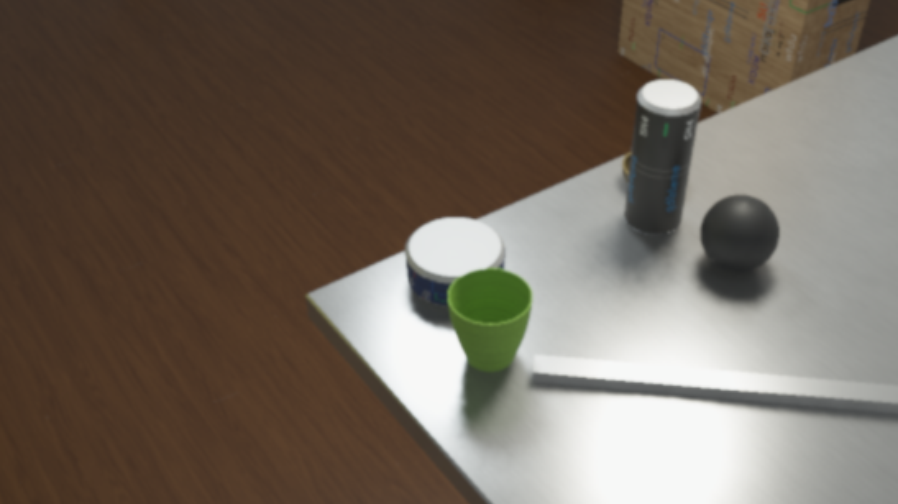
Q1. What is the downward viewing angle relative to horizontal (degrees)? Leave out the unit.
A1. 39

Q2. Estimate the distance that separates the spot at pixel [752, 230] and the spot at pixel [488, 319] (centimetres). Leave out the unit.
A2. 23.1

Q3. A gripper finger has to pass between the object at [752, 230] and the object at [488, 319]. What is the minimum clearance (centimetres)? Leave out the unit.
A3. 17.8

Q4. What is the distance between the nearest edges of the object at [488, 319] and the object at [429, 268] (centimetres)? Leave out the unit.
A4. 2.6

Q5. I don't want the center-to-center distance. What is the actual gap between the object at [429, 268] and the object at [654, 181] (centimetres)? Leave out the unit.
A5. 12.8

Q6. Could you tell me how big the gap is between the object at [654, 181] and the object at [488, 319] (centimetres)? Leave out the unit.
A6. 17.1

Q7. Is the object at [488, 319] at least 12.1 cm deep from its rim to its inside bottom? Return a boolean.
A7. False

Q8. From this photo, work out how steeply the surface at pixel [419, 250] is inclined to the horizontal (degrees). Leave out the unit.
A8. 2

